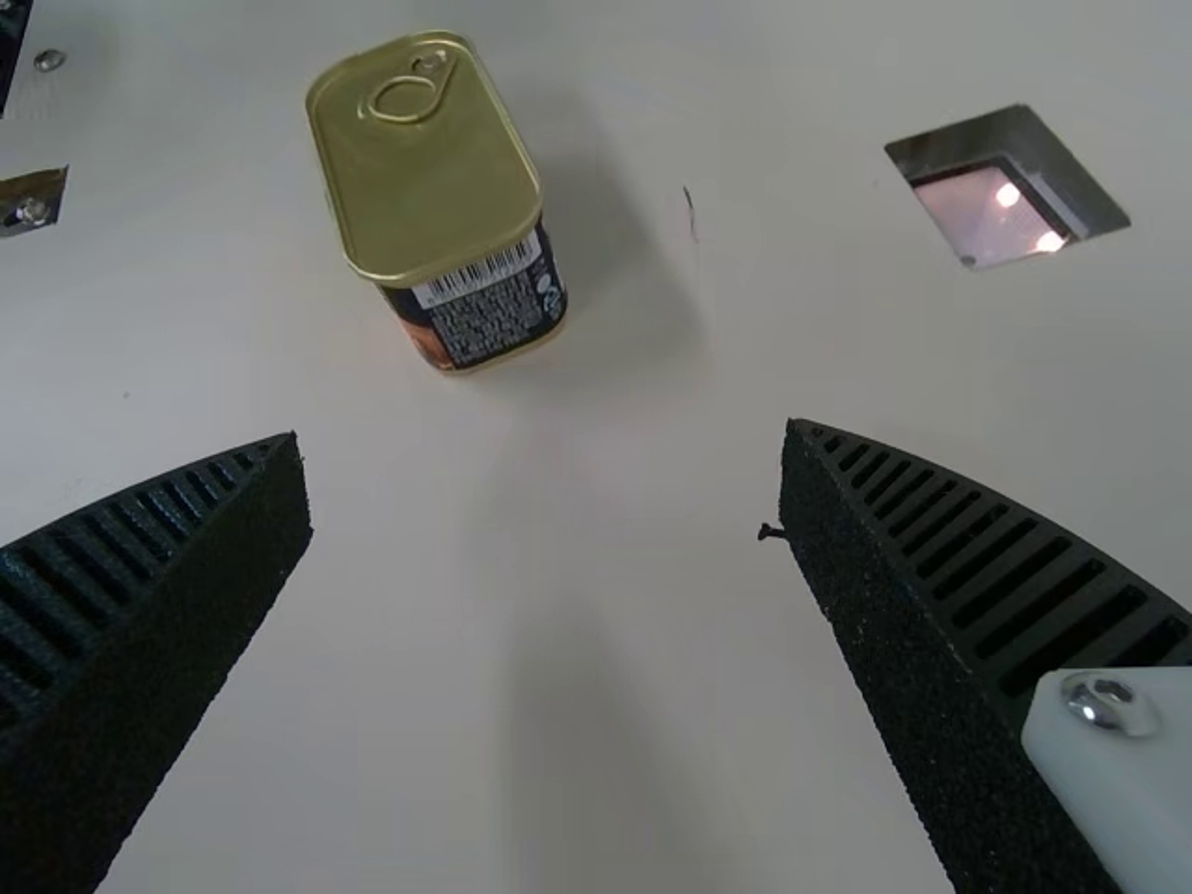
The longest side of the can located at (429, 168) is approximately 10.9 centimetres.
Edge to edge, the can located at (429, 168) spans 5.7 centimetres.
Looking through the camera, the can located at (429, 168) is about 20.9 centimetres away.
